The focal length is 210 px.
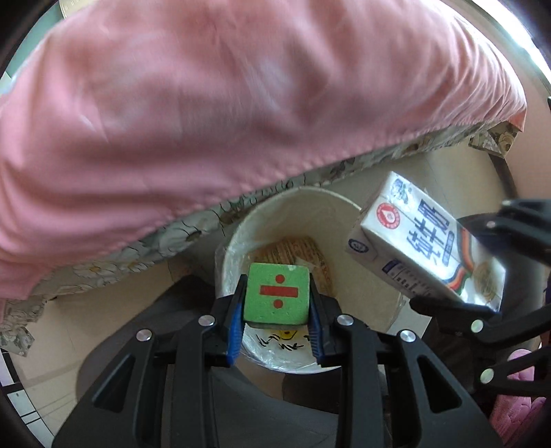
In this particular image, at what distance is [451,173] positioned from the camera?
662 millimetres

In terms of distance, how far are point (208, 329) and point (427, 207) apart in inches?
5.01

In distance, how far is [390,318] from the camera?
0.24 m

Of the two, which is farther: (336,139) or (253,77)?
(336,139)

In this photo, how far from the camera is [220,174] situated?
0.443 ft

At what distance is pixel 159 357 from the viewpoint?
0.06 meters

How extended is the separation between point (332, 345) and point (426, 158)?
0.89m

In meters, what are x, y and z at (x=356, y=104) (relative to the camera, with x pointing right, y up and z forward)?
(0.056, 0.088, 0.124)

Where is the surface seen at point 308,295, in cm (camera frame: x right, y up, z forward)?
(1.4, -3.1, 9.4)

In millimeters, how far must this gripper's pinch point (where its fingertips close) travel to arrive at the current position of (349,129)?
129

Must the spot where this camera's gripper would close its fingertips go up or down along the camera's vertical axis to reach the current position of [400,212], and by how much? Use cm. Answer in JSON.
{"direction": "up", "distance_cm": 4.4}

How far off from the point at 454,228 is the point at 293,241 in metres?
0.44

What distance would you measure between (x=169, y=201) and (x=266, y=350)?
229mm

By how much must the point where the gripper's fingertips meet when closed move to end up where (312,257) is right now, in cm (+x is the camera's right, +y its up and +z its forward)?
(8.8, -3.9, 40.1)

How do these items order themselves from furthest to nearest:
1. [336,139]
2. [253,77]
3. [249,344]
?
[249,344] → [336,139] → [253,77]

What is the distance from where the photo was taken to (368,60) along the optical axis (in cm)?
9.3

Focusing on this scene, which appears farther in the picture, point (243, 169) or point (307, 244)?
point (307, 244)

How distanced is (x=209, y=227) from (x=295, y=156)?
157 mm

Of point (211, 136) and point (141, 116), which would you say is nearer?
point (141, 116)

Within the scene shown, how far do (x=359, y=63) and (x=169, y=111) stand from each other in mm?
114

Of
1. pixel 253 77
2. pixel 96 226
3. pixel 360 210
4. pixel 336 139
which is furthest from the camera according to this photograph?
pixel 360 210

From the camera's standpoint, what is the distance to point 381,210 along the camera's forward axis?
9.7 centimetres

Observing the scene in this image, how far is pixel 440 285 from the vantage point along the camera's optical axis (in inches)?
3.21

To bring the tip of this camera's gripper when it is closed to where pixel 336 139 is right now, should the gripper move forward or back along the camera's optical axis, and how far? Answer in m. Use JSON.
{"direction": "forward", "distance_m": 0.024}

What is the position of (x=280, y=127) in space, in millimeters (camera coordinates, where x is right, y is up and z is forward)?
(2, 64, 123)

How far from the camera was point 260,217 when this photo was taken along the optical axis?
0.29 meters

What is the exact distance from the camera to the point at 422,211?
0.324 feet
